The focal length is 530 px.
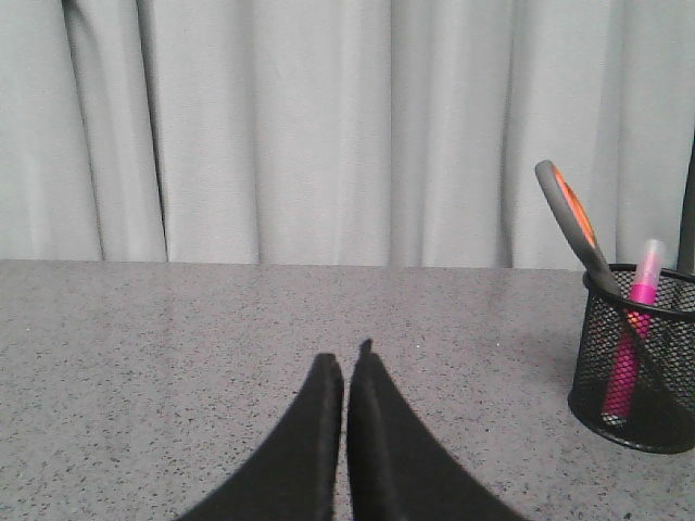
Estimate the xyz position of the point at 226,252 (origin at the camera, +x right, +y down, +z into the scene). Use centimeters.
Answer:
(-14.4, 1.6, 63.4)

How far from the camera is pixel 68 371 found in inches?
15.78

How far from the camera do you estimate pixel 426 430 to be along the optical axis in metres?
0.08

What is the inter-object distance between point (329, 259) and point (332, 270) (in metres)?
0.03

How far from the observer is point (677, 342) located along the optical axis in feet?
1.07

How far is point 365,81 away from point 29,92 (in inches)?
13.75

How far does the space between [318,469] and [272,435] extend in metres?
0.01

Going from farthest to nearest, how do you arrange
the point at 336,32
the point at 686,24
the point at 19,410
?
1. the point at 686,24
2. the point at 336,32
3. the point at 19,410

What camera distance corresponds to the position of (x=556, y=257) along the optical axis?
671 millimetres

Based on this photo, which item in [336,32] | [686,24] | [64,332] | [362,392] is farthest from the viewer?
[686,24]

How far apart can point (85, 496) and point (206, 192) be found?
0.38m

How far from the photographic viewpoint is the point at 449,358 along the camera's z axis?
1.448 feet

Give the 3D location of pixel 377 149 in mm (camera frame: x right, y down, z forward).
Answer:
(33, -102, 605)

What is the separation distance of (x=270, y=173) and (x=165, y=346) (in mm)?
265

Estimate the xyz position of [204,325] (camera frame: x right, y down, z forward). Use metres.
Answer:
(-0.129, 0.077, 0.482)

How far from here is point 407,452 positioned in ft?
0.25

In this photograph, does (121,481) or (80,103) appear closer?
(121,481)

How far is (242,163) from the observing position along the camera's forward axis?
0.61 metres

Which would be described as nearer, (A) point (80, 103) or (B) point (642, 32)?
(A) point (80, 103)

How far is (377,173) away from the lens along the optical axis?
615 mm

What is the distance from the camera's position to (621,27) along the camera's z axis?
0.58 m

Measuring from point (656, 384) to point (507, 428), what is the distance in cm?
9.5

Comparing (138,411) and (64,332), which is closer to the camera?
(138,411)
